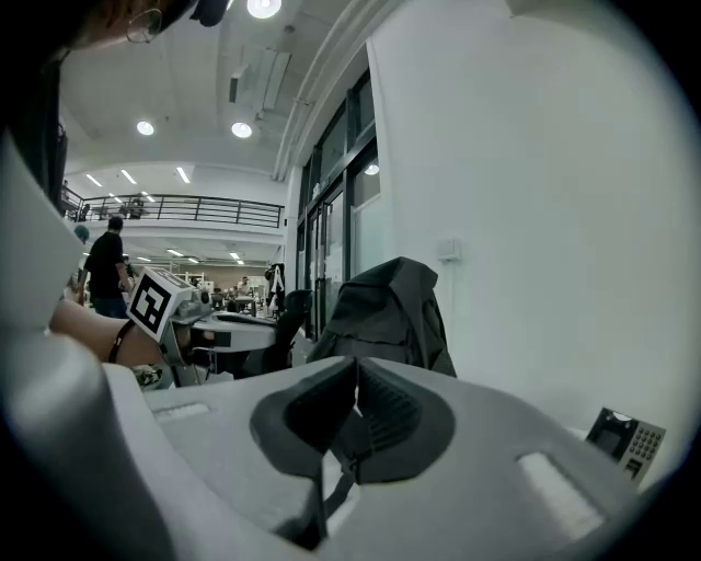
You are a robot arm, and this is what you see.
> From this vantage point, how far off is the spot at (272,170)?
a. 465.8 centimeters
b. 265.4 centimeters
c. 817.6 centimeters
a.
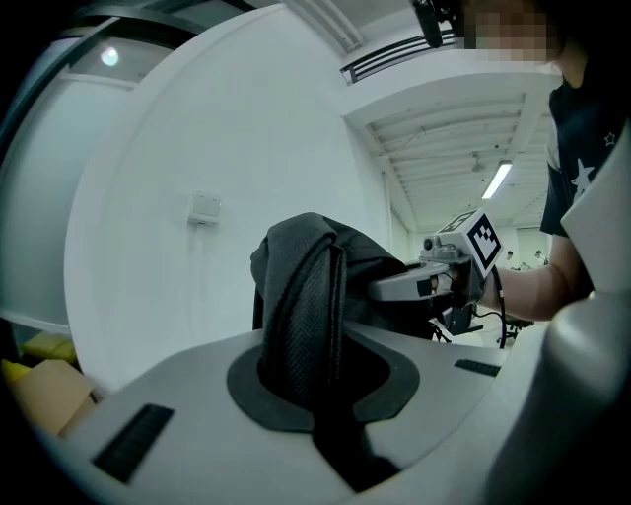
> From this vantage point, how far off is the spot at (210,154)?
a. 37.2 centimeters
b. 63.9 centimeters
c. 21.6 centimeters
a.
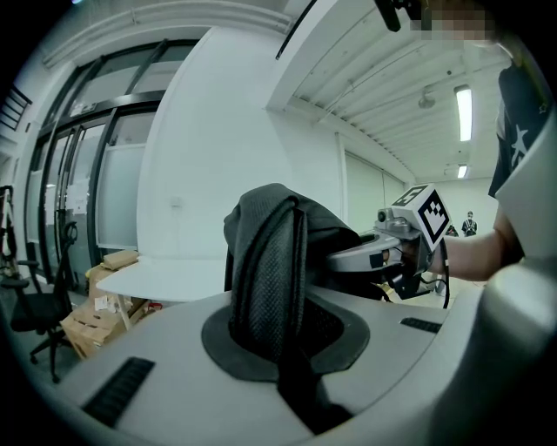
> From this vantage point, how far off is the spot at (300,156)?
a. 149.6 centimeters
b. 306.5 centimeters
a.
